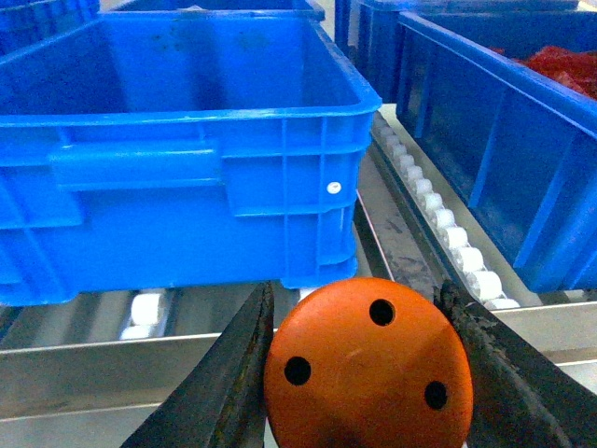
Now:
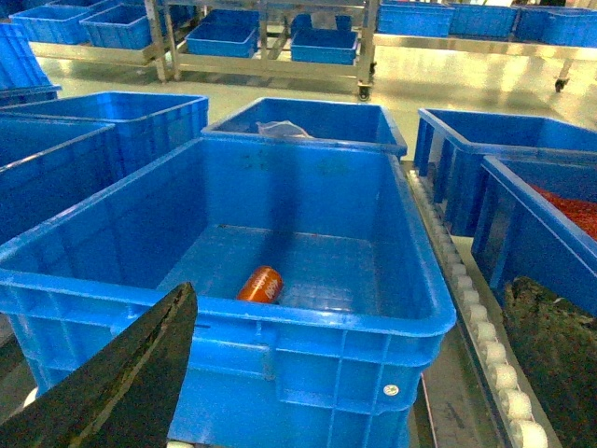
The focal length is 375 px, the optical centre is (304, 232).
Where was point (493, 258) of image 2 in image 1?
[416, 112]
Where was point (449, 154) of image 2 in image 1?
[366, 20]
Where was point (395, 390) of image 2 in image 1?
[338, 187]
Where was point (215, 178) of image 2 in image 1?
[127, 67]
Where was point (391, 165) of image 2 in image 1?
[311, 25]
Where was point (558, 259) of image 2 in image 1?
[469, 86]
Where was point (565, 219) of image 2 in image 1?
[473, 44]
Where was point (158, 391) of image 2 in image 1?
on the gripper
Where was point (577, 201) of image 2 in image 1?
[488, 45]
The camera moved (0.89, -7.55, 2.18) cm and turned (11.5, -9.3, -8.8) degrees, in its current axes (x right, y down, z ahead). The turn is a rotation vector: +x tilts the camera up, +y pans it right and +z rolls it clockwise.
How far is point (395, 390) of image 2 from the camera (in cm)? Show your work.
Match in image 1: (338, 187)
Lens distortion: small
Without the rotation = (338, 187) rotated by (-11.5, 9.3, 8.8) degrees = (402, 273)
Parallax in y = 273 − 390 = -117 px
Pixels from centre = 273 − 232 = 41 px
Depth = (focal length × move down − pixels from centre × move ahead) / parallax = (375 × (-7.55) − 41 × 2.18) / (-117) = (-2831.25 − 89.38) / (-117) = -2920.63 / (-117) = 25.0 cm
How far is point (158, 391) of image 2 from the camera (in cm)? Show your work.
Match in image 1: it moves with the camera, so can't triangulate
Depth ≈ 7.9 cm
